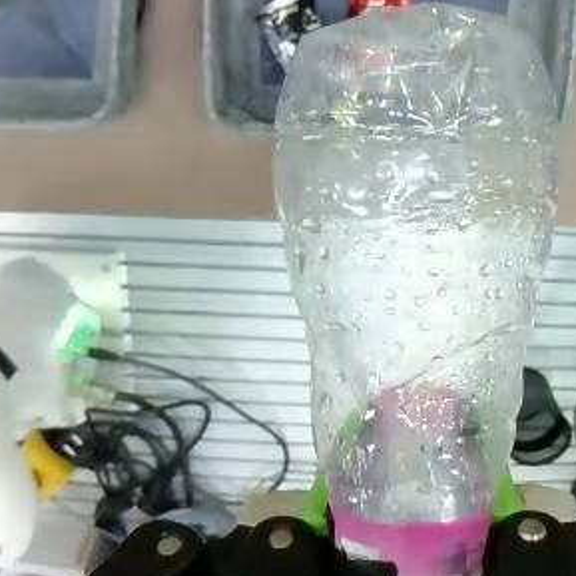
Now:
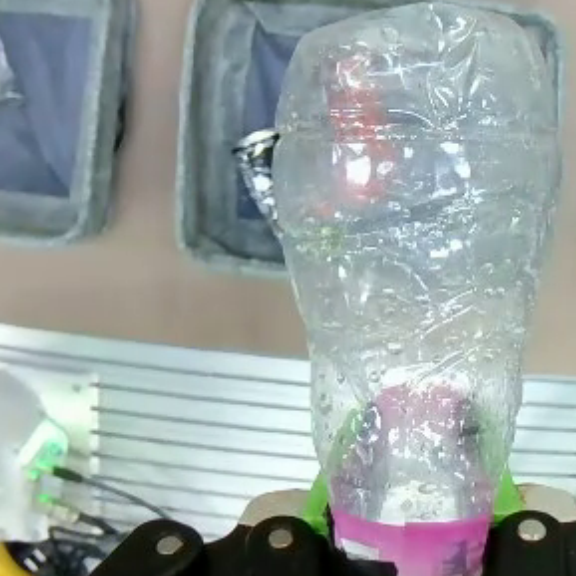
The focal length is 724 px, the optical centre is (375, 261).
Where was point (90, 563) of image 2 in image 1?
[128, 443]
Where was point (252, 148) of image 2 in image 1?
[276, 14]
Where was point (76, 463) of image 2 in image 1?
[110, 342]
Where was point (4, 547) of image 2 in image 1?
[42, 435]
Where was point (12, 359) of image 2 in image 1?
[39, 246]
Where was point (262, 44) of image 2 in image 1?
out of view
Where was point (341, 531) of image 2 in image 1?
on the gripper
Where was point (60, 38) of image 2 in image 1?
out of view
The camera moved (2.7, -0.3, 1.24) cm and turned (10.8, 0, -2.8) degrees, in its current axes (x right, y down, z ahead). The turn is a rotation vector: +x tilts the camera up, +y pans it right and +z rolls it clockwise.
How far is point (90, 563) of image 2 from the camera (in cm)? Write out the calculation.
Same point in image 1: (128, 443)
Lens distortion: too large to triangulate
Depth ≈ 81.9 cm
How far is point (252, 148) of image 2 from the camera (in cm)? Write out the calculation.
Same point in image 1: (276, 14)
Lens distortion: too large to triangulate
Depth ≈ 56.0 cm
